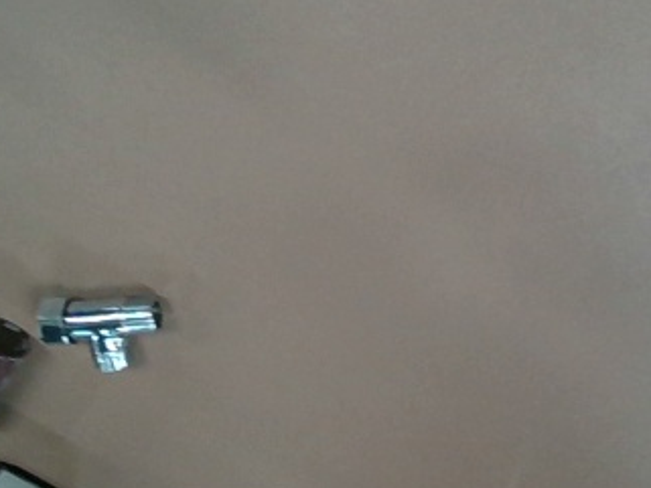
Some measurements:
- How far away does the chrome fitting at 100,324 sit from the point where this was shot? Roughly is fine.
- Looks like 41 cm.
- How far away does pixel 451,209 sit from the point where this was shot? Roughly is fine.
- Looks like 39 cm.
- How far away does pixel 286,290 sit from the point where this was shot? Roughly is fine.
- Looks like 42 cm.
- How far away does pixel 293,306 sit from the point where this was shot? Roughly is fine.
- Looks like 42 cm.
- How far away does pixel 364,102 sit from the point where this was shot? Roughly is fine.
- Looks like 38 cm.
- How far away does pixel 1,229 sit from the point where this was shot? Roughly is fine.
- Looks like 42 cm.
